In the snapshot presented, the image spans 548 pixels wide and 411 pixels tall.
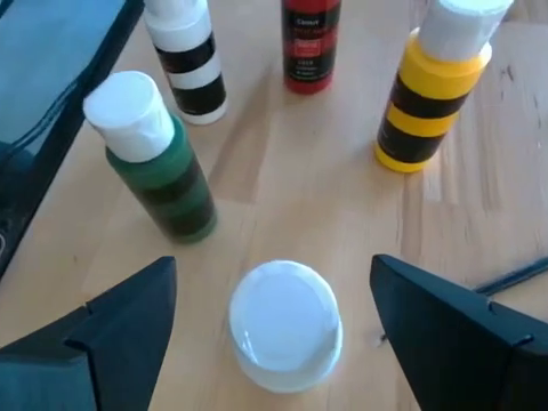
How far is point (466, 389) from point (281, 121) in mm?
195

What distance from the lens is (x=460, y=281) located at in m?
0.189

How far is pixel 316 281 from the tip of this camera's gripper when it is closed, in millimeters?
19

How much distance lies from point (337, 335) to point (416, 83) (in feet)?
0.402

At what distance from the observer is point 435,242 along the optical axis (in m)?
0.199

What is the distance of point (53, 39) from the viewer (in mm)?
1539

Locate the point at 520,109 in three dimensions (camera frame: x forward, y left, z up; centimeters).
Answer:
(23.6, -14.9, 5.9)

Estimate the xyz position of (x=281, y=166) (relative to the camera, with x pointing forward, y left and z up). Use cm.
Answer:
(22.6, -0.4, 2.4)

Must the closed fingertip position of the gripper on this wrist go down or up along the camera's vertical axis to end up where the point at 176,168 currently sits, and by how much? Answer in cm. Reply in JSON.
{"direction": "up", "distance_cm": 3.4}

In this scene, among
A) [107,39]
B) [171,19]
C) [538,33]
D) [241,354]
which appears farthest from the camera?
[107,39]

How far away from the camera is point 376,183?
0.712ft

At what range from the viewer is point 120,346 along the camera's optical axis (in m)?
0.065

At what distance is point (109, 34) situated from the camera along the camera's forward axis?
0.294 metres

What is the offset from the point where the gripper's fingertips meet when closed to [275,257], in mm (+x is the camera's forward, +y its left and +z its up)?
(90, 2, -9)

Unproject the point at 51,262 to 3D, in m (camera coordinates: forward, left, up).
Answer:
(0.204, 0.129, -0.033)

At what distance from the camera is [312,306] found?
0.090 meters

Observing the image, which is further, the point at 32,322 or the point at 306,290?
the point at 32,322

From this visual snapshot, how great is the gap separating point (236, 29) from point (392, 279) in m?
0.254

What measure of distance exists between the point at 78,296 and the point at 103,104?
0.395 feet

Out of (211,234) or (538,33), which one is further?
(538,33)

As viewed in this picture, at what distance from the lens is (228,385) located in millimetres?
171

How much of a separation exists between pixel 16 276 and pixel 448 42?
0.244m

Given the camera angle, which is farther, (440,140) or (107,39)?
(107,39)

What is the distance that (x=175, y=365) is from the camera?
0.176 m

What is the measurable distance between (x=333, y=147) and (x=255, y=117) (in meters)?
0.056

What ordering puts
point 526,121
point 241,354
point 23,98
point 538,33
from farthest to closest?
1. point 23,98
2. point 538,33
3. point 526,121
4. point 241,354

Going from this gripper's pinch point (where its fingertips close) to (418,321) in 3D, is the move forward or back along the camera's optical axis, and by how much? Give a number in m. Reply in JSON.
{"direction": "back", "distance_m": 0.025}
